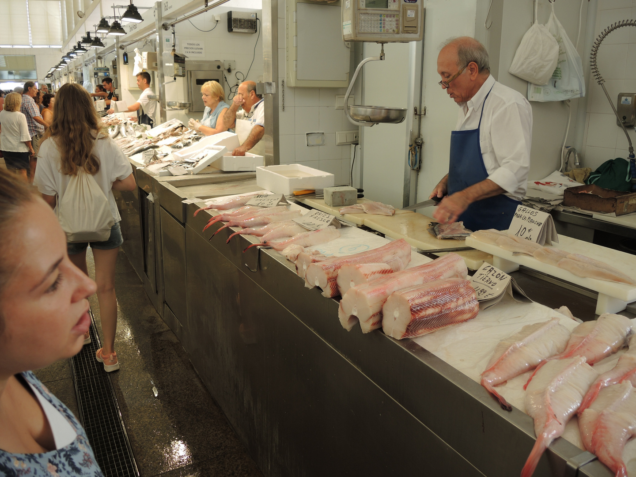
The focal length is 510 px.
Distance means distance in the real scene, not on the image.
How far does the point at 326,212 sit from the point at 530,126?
1238 millimetres

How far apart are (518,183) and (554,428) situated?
6.65 feet

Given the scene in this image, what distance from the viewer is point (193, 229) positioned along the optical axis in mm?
3035

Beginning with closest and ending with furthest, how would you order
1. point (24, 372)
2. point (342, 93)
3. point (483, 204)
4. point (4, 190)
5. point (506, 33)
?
point (4, 190)
point (24, 372)
point (483, 204)
point (506, 33)
point (342, 93)

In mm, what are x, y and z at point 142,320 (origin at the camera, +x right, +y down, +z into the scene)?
(-1426, 671, 4113)

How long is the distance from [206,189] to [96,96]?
1164cm

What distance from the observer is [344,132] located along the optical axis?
4613mm

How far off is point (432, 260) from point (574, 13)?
347 cm

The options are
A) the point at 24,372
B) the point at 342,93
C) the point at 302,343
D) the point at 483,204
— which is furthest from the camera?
the point at 342,93

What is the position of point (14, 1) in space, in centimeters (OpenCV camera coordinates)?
(-1496, -1167, 2489)

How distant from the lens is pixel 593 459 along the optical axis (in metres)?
0.86

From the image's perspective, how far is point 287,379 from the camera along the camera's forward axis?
6.63 ft

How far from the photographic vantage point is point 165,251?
378 cm

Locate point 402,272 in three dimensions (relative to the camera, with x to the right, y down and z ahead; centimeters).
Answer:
(25, 10, 153)

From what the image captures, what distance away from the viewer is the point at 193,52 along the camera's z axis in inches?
299

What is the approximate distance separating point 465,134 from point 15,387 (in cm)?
269

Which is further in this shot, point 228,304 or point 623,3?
point 623,3

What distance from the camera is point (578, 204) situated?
3.77 metres

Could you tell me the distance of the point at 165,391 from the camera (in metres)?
3.10

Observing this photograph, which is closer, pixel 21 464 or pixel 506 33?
pixel 21 464

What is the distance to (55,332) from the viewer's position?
0.71 metres

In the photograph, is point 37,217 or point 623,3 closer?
point 37,217

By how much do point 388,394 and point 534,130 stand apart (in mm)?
3591
